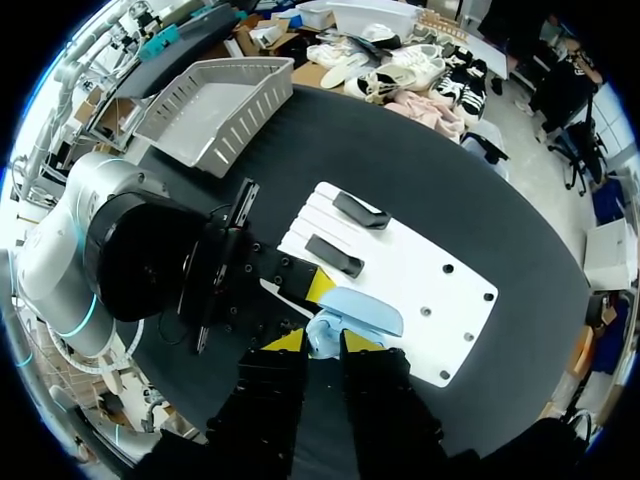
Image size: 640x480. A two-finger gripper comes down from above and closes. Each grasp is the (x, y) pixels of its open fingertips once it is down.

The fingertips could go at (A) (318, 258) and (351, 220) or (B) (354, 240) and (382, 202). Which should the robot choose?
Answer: B

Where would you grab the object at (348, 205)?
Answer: [[351, 230], [368, 202]]

